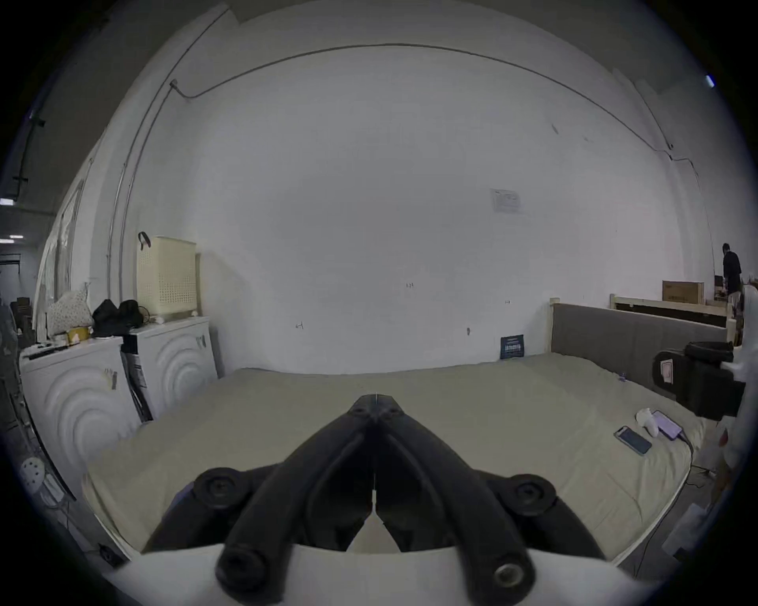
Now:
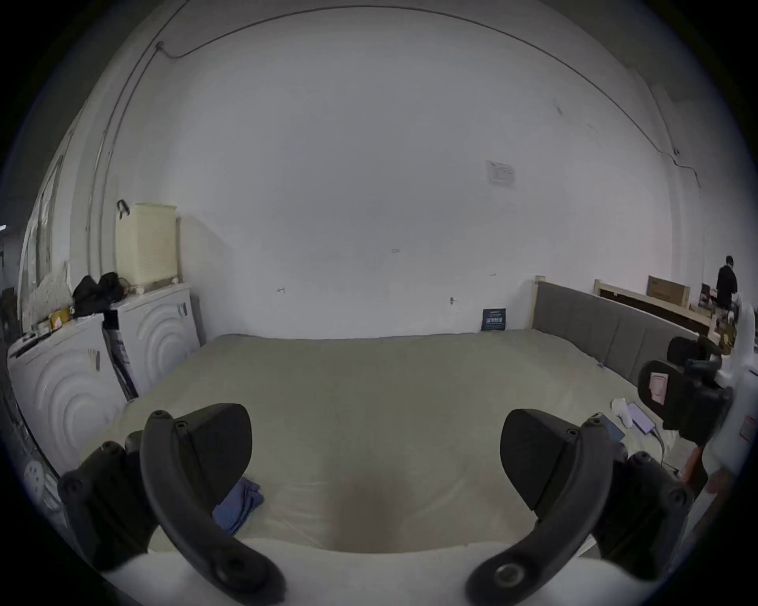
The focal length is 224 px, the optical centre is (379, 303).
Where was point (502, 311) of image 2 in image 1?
[520, 338]
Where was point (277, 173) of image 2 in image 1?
[292, 213]
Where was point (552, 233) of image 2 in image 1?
[562, 253]
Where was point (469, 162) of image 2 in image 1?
[475, 192]
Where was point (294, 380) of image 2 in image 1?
[311, 412]
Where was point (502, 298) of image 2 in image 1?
[518, 325]
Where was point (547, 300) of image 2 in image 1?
[564, 321]
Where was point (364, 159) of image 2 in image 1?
[374, 197]
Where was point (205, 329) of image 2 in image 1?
[224, 363]
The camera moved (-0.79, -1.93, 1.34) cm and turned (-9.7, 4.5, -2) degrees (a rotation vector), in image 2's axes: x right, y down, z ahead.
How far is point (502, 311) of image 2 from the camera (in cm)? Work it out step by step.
Same point in image 1: (520, 338)
Lens distortion: too large to triangulate
Depth ~ 130.6 cm
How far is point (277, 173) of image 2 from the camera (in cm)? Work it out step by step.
Same point in image 1: (292, 213)
Lens distortion: too large to triangulate
Depth ~ 102.5 cm
